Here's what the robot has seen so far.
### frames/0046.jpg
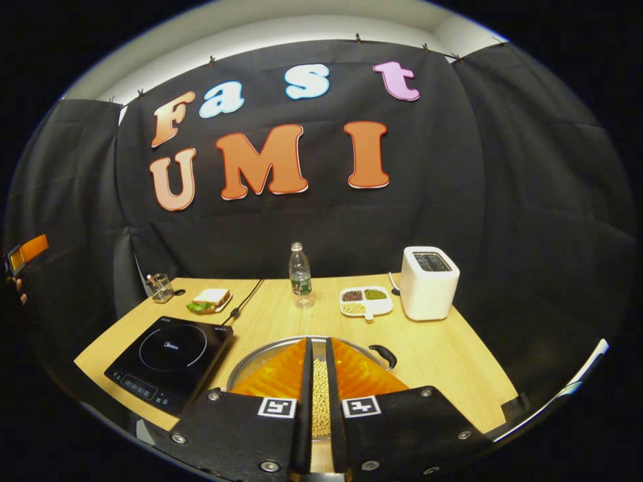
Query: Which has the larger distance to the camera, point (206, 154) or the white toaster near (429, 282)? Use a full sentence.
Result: For point (206, 154) versus the white toaster near (429, 282), the deeper object is point (206, 154).
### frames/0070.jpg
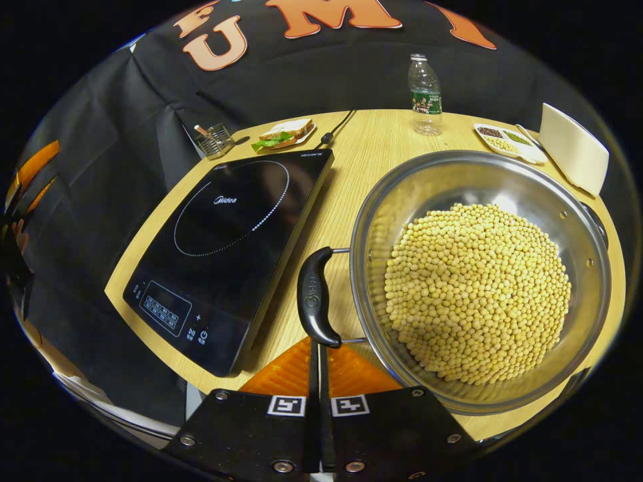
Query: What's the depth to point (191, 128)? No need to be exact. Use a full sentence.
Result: By my estimate, point (191, 128) is 649 millimetres from the camera.
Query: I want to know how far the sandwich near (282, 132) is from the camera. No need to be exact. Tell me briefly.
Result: The depth of the sandwich near (282, 132) is 398 millimetres.
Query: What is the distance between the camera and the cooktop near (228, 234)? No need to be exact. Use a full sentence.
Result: From the viewpoint of this photo, the cooktop near (228, 234) is 230 millimetres away.
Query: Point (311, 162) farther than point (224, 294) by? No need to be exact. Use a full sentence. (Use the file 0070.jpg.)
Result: Point (311, 162) is more remote from the camera than point (224, 294) by 99 millimetres.
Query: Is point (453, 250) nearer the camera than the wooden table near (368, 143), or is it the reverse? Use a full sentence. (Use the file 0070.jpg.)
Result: Depth-wise, of point (453, 250) and the wooden table near (368, 143), the nearer is point (453, 250).
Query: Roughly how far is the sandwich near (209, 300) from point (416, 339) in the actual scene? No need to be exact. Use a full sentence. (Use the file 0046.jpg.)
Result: The Euclidean distance from the sandwich near (209, 300) to point (416, 339) measures 592 millimetres.
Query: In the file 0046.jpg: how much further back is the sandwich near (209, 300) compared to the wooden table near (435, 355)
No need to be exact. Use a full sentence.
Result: The sandwich near (209, 300) is more remote from the camera than the wooden table near (435, 355) by 217 millimetres.
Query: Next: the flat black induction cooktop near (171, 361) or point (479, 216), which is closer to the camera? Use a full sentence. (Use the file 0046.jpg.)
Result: Between the flat black induction cooktop near (171, 361) and point (479, 216), the one that comes first in depth is the flat black induction cooktop near (171, 361).
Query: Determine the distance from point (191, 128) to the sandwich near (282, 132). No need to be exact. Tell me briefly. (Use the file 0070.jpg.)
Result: Straight-line distance, point (191, 128) to the sandwich near (282, 132): 582 millimetres.
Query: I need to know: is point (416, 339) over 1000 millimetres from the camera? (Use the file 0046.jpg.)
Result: nope
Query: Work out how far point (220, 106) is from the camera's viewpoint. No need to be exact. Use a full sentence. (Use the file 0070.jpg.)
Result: Relative to the camera, point (220, 106) sits at a depth of 635 millimetres.
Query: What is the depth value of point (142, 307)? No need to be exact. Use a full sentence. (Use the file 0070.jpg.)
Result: The estimated depth of point (142, 307) from the camera is 194 millimetres.
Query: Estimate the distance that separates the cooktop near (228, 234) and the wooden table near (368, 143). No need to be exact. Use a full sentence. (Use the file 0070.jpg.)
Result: Measured point to point, the cooktop near (228, 234) and the wooden table near (368, 143) are 328 millimetres apart.
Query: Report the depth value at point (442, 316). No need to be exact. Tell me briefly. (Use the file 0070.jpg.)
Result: In camera coordinates, point (442, 316) has a depth of 153 millimetres.
